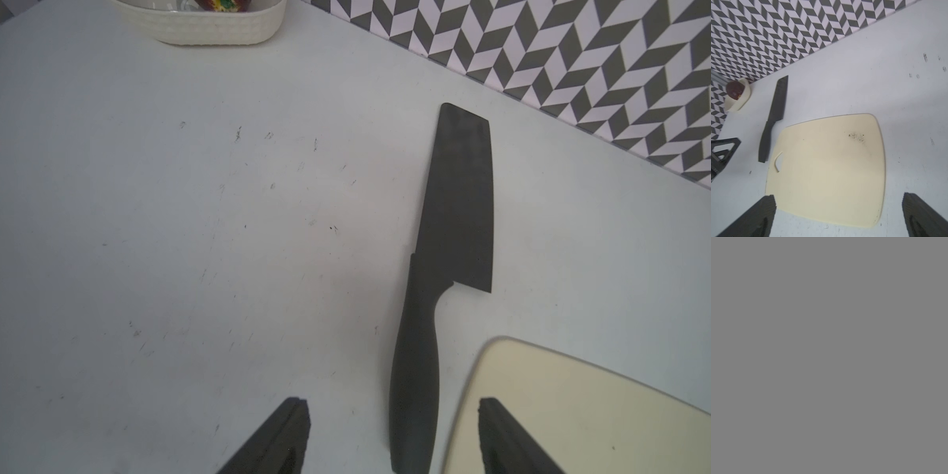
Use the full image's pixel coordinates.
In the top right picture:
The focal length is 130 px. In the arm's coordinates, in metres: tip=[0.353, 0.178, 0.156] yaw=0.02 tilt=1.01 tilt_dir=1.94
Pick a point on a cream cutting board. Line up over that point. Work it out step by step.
Cream cutting board: at (830, 168)
Where the gripper would land: (870, 194)
Gap right in the image ≈ -0.069 m
Gap up in the image ≈ 0.040 m
Image right, in the arm's axes = (cos(yaw), sin(yaw)) = (cos(0.02), sin(0.02)) = (1.000, 0.020)
Image up, in the arm's axes = (-sin(yaw), cos(yaw)) = (-0.020, 1.000)
Move = gap right × image right + gap up × image up = -0.069 × (1.000, 0.020) + 0.040 × (-0.020, 1.000) = (-0.070, 0.039) m
Goal = tip + move = (0.353, 0.178) + (-0.070, 0.039) = (0.283, 0.217) m
Length of the move = √((-0.070)² + 0.039²) = 0.080 m
Lined up to begin with (within 0.02 m)? 0.080 ≥ 0.02, so no
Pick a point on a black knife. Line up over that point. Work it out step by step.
Black knife: at (776, 109)
Where the gripper would land: (870, 194)
Gap right in the image ≈ -0.254 m
Gap up in the image ≈ 0.217 m
Image right, in the arm's axes = (cos(yaw), sin(yaw)) = (cos(0.02), sin(0.02)) = (1.000, 0.020)
Image up, in the arm's axes = (-sin(yaw), cos(yaw)) = (-0.020, 1.000)
Move = gap right × image right + gap up × image up = -0.254 × (1.000, 0.020) + 0.217 × (-0.020, 1.000) = (-0.258, 0.212) m
Goal = tip + move = (0.353, 0.178) + (-0.258, 0.212) = (0.095, 0.390) m
Length of the move = √((-0.258)² + 0.212²) = 0.334 m
Lined up to begin with (within 0.02 m)? 0.334 ≥ 0.02, so no
